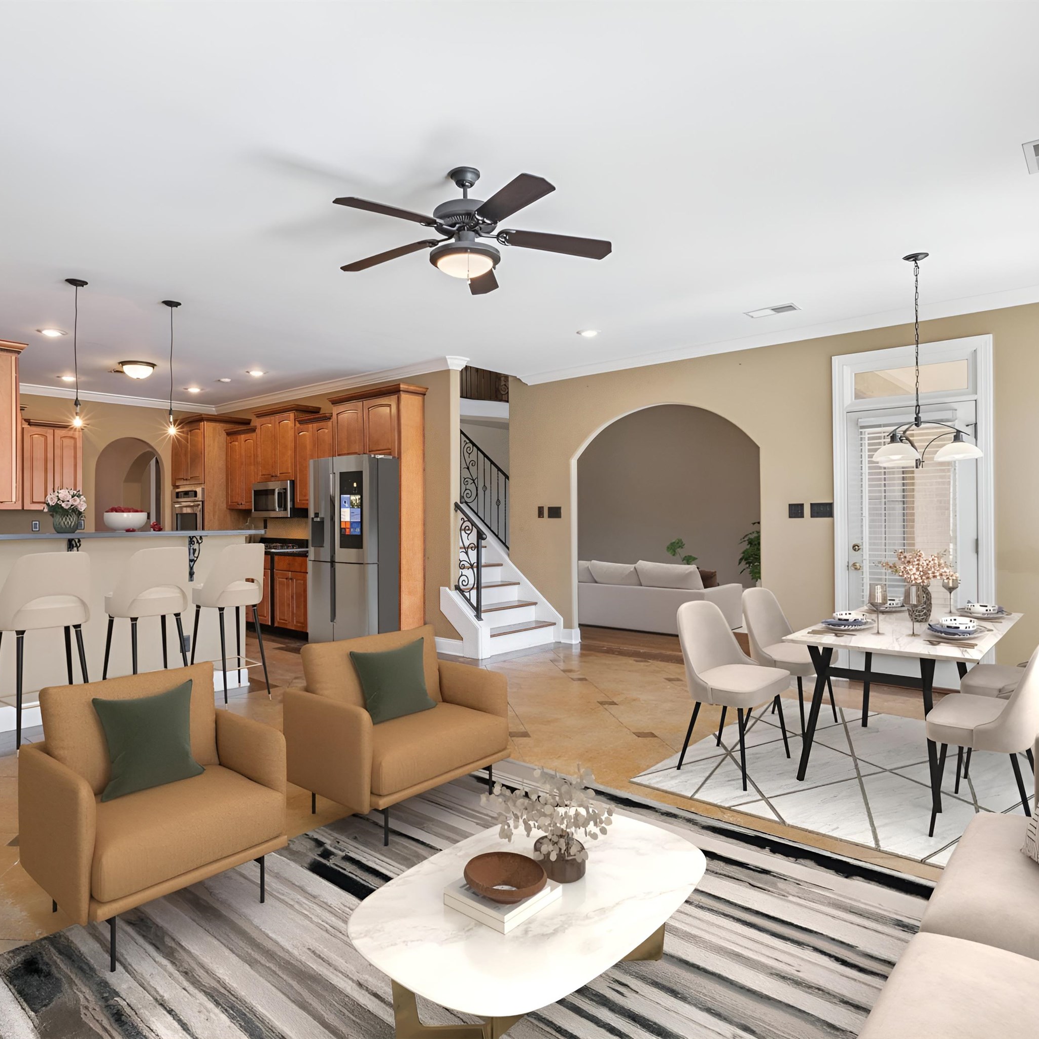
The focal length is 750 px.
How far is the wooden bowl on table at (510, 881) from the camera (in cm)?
201.0
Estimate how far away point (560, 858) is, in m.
2.117
